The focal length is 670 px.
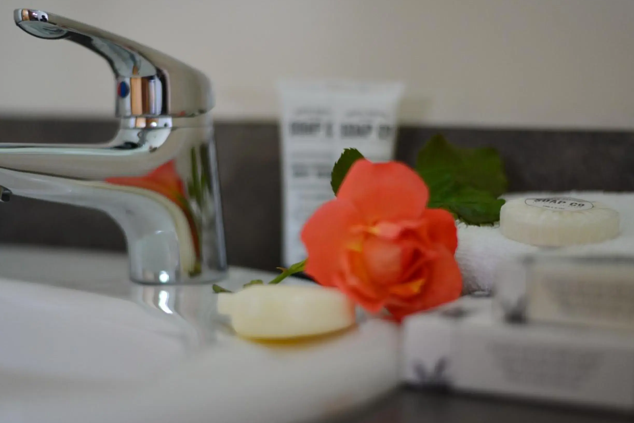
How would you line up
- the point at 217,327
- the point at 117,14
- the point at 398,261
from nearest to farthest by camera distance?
1. the point at 398,261
2. the point at 217,327
3. the point at 117,14

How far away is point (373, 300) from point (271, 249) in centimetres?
29

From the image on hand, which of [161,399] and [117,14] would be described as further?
[117,14]

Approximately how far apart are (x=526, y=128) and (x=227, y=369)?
0.34 meters

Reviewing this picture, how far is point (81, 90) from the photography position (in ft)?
2.21

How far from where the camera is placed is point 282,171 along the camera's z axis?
60 centimetres

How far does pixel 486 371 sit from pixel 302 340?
4.0 inches

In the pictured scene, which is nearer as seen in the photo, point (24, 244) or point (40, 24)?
point (40, 24)

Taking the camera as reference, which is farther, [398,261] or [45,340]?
[45,340]

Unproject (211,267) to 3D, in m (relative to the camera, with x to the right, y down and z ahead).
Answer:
(-0.08, 0.04, 0.52)

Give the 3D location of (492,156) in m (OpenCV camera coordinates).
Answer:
(0.13, -0.04, 0.51)

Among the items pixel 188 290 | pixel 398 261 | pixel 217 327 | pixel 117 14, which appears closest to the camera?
pixel 398 261

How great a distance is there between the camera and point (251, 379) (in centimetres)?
28

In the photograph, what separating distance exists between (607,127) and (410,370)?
31cm

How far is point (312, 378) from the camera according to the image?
11.2 inches

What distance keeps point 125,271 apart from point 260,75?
21cm

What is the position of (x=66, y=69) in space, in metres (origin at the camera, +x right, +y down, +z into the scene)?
(-0.25, -0.14, 0.68)

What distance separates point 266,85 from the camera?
24.0 inches

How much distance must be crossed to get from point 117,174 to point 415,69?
26cm

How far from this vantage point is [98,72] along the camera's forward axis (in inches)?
26.2

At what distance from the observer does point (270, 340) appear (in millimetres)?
353

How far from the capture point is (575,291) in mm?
275

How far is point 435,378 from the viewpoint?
296 mm
